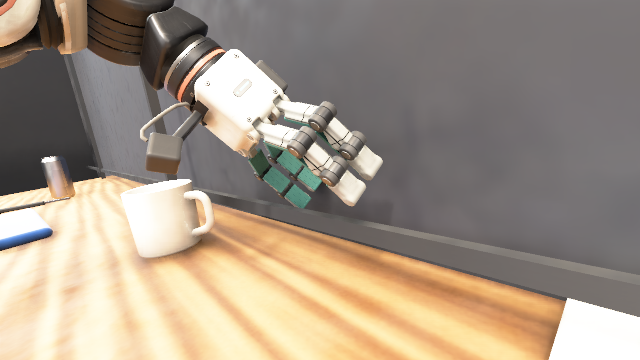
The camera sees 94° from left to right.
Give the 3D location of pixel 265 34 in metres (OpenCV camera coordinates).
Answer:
(-0.073, -0.194, 0.396)

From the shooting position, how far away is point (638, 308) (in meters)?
0.135

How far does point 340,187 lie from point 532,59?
0.154 metres

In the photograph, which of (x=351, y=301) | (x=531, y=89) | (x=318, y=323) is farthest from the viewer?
(x=351, y=301)

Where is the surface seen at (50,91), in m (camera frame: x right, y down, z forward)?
(-2.211, -0.726, 2.440)

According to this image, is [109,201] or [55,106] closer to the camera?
[109,201]

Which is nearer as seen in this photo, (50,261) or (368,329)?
(368,329)

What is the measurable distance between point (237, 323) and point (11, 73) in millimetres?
3224

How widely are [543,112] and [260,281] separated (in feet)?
0.903

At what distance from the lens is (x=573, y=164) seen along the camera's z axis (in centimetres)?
19.1

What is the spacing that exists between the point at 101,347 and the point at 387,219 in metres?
0.272

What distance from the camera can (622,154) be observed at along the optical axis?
0.174 metres

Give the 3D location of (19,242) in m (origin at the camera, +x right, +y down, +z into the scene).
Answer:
(-0.559, 0.116, 0.553)

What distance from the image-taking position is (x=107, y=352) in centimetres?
22.7

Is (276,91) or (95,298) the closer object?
(276,91)

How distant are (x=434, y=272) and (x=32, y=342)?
35.4cm

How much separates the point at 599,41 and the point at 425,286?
0.202 metres

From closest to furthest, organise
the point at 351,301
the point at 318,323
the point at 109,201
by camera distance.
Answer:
the point at 318,323 < the point at 351,301 < the point at 109,201

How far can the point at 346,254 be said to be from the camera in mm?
333

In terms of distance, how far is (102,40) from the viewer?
0.247 meters

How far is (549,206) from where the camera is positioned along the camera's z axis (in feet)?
0.676

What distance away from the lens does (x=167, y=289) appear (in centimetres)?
31.2

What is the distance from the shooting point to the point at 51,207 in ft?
3.131
